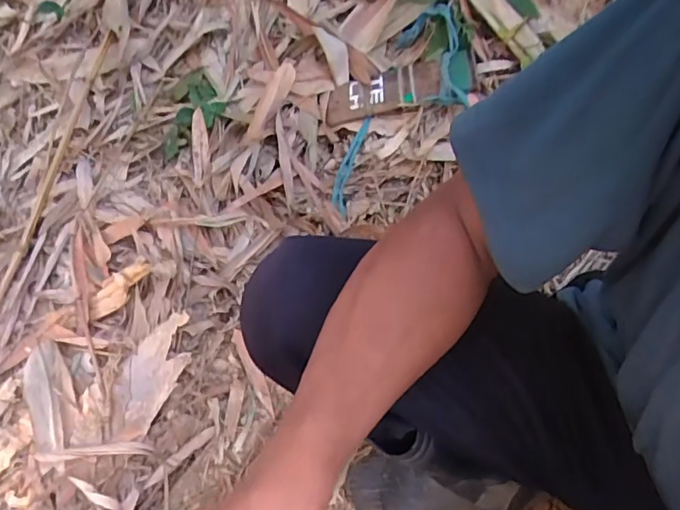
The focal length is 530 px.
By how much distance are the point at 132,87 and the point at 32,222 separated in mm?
323

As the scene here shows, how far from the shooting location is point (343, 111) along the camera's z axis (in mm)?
896

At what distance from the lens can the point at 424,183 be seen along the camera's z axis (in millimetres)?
831

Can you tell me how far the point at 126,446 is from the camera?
27.10 inches

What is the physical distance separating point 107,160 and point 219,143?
21.2 centimetres

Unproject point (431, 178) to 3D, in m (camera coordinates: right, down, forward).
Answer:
(0.142, -0.119, 0.828)

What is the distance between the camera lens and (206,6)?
1.099m

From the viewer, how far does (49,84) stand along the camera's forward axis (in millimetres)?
1073

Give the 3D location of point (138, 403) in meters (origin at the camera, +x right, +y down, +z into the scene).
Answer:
(-0.275, 0.203, 0.727)

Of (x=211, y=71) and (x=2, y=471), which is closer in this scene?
(x=2, y=471)

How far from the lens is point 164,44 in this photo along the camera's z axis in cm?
109.8

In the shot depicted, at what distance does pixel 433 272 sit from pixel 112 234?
690 mm

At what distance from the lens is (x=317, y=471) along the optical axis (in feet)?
0.941

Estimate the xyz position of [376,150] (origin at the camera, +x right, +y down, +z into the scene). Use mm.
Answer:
(60, -174, 881)

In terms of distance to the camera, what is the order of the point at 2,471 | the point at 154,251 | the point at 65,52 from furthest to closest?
the point at 65,52, the point at 154,251, the point at 2,471

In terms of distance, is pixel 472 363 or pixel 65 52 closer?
pixel 472 363

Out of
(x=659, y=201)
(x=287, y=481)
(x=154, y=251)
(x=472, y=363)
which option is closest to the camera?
(x=659, y=201)

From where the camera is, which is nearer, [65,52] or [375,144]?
[375,144]

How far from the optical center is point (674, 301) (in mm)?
256

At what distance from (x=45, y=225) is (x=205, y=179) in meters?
0.304

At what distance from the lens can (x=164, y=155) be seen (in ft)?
3.080

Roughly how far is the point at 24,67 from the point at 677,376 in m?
1.221

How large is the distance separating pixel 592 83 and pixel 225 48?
0.905 m
